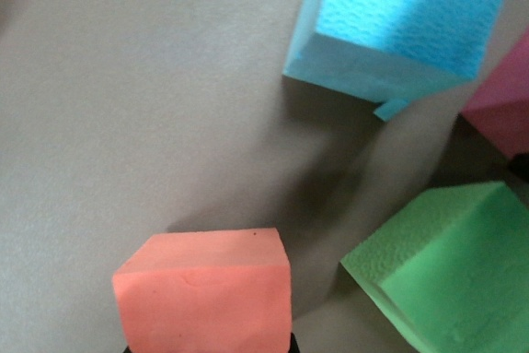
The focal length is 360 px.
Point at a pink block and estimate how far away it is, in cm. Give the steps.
Position in the image: (202, 297)
Edges: (124, 330), (291, 319)
Size in the image = √((291 − 124)² + (330 − 319)²) = 167 px
True size ≈ 5.8 cm
Depth = focal length × true size ÷ size in the image = 360 × 5.8 ÷ 167 = 12.5 cm
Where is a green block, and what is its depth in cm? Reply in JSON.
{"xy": [443, 269], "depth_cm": 13.3}
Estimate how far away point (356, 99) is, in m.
0.179
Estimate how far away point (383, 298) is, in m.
0.152
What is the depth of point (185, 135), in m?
0.179
